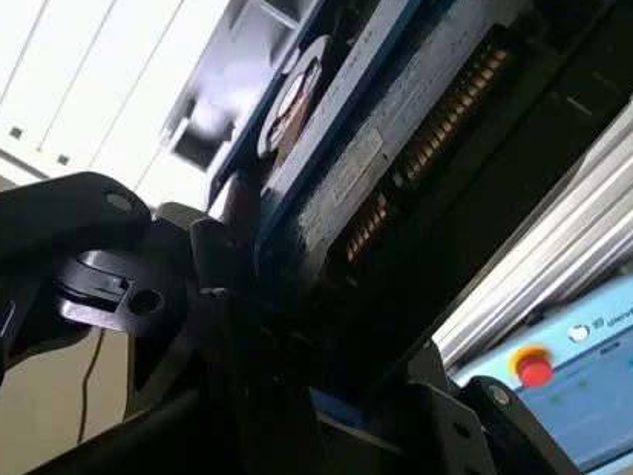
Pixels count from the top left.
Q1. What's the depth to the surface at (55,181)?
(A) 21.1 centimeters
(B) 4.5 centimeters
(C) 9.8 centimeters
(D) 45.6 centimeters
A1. (C)

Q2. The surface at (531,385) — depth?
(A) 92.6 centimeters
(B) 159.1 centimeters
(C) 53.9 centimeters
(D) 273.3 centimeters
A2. (C)

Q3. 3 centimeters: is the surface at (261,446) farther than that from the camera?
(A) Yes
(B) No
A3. (A)

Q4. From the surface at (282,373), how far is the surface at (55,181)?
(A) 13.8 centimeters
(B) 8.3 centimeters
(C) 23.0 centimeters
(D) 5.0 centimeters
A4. (D)

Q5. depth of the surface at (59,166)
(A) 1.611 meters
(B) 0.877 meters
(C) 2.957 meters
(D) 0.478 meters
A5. (D)

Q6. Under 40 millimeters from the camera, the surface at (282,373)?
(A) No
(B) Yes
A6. (A)

